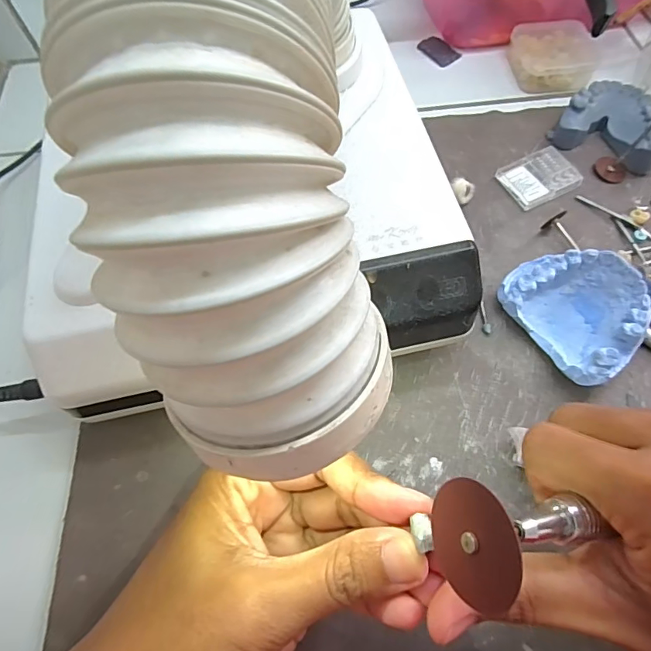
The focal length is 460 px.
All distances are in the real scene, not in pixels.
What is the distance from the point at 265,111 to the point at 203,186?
0.059 ft

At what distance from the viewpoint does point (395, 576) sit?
14.4 cm

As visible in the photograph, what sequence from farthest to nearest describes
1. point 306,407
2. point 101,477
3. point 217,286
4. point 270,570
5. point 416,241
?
point 101,477 → point 416,241 → point 270,570 → point 306,407 → point 217,286

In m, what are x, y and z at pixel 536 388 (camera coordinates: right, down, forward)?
(0.110, 0.033, 0.237)

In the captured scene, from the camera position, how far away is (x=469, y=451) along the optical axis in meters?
0.226

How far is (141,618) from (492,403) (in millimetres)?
174

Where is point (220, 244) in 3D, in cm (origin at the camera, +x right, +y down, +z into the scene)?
(-1.8, -1.4, 7.9)

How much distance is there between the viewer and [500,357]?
0.807 feet

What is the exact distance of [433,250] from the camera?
197 mm

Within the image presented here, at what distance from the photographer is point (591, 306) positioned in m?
0.238

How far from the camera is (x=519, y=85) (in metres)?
0.339

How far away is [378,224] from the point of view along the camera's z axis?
20.5 centimetres

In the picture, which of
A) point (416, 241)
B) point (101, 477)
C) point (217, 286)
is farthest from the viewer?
point (101, 477)

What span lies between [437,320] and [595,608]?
11.4 centimetres

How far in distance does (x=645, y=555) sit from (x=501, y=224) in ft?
0.674

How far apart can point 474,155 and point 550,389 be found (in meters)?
0.167

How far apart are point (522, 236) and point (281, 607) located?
9.30 inches

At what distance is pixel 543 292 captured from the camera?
243 mm

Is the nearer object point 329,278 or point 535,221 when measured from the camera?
point 329,278

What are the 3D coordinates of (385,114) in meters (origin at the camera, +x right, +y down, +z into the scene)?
(0.032, -0.111, 0.238)

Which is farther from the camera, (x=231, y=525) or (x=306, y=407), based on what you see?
(x=231, y=525)

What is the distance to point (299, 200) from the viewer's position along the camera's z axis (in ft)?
0.284

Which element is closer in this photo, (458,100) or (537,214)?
(537,214)
